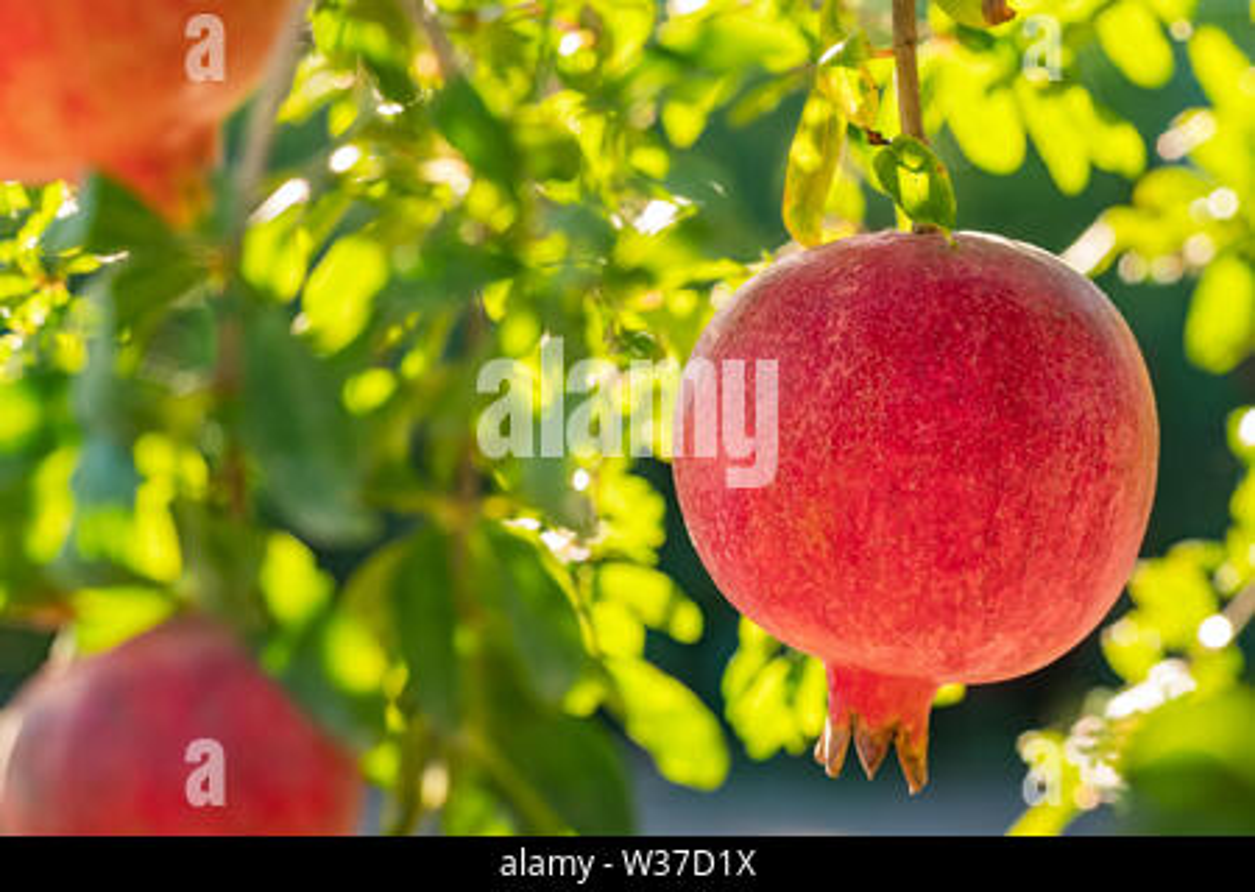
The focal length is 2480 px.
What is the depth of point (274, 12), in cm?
46.2
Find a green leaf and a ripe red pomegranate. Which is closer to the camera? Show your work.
Green leaf: pixel (299, 433), depth ≈ 40.7 cm
Ripe red pomegranate: pixel (921, 469), depth ≈ 47.8 cm
Compare the depths: 40.7 < 47.8
Closer to the camera: green leaf
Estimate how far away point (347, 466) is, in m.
0.405
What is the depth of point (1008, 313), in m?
0.490
